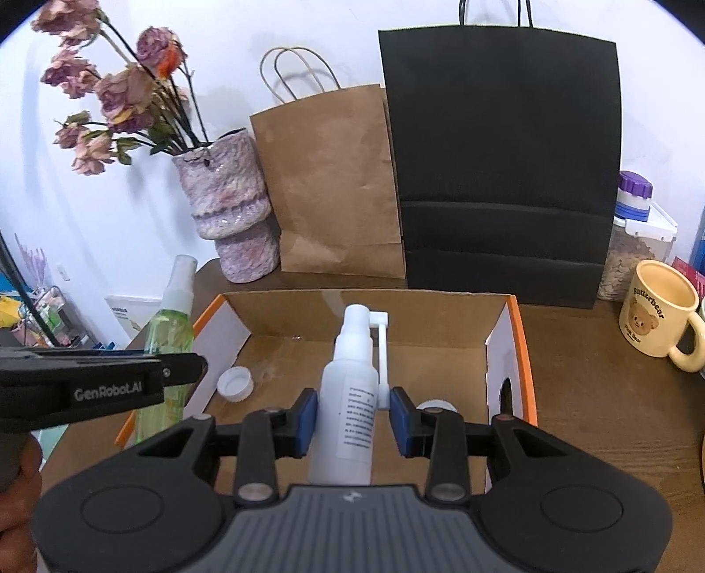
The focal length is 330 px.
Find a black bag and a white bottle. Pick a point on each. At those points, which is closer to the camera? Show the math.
Black bag: pixel (505, 120), depth ≈ 25.7 cm
White bottle: pixel (341, 446), depth ≈ 11.9 cm
Depths: 11.9 < 25.7
Answer: white bottle
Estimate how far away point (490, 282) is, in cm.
37.6
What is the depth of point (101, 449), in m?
0.300
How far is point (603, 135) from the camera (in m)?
0.216
